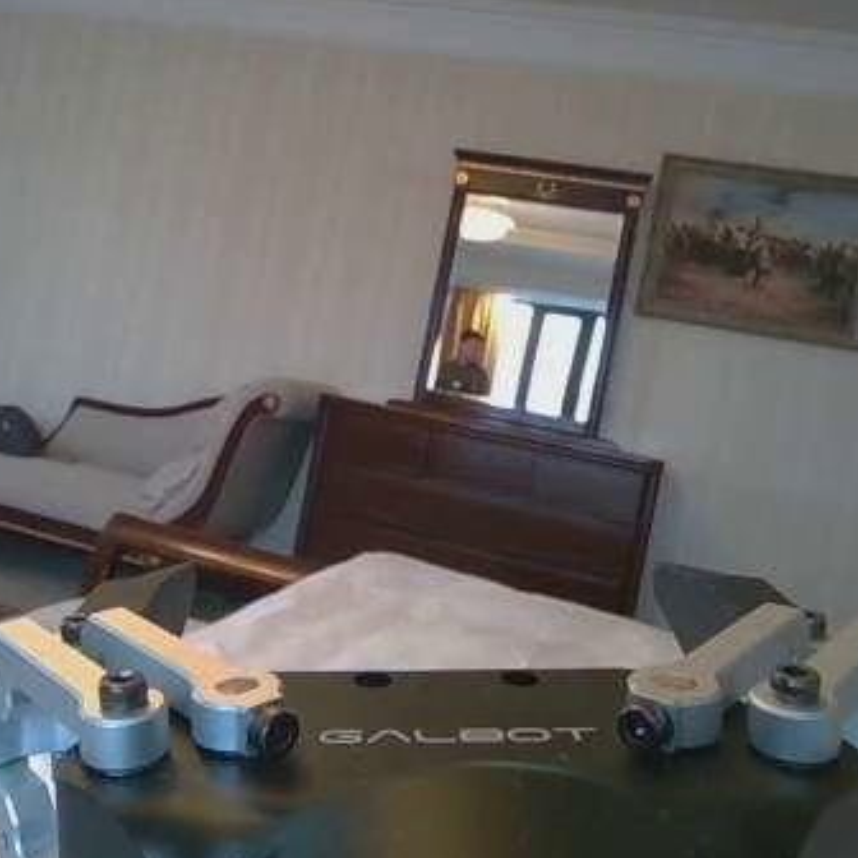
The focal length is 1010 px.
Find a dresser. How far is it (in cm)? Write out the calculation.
Pixel: (540, 511)
Edges: (310, 474), (647, 530)
Size in the image = √((647 − 310)² + (530 − 474)²) = 342 px
Real size ≈ 110.1 cm
Distance = focal length × real size ÷ size in the image = 1010 × 110.1 ÷ 342 = 325.1 cm
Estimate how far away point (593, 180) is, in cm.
359.6
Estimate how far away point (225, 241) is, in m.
3.977
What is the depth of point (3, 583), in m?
3.345
